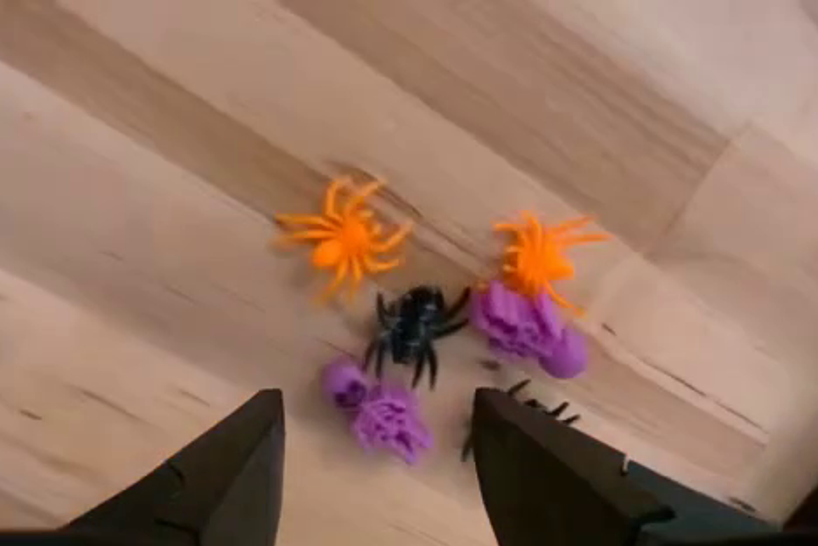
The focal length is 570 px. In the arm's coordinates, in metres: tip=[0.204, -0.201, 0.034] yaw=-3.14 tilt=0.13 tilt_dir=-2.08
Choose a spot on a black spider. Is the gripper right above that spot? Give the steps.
Black spider: at (415, 329)
Where the gripper would land: (362, 344)
Error right in the image ≈ 0.013 m
Error up in the image ≈ 0.006 m
Image right, in the arm's axes = (cos(yaw), sin(yaw)) = (cos(-3.14), sin(-3.14)) = (-1.000, -0.002)
Image up, in the arm's axes = (-sin(yaw), cos(yaw)) = (0.002, -1.000)
Move = error right * image right + error up * image up = 0.013 * (-1.000, -0.002) + 0.006 * (0.002, -1.000) = (-0.013, -0.006) m
Goal = tip + move = (0.204, -0.201) + (-0.013, -0.006) = (0.191, -0.207) m
Length of the move = sqrt((-0.013)^2 + (-0.006)^2) = 0.014 m
Lined up (within 0.02 m)? 0.014 < 0.02, so yes
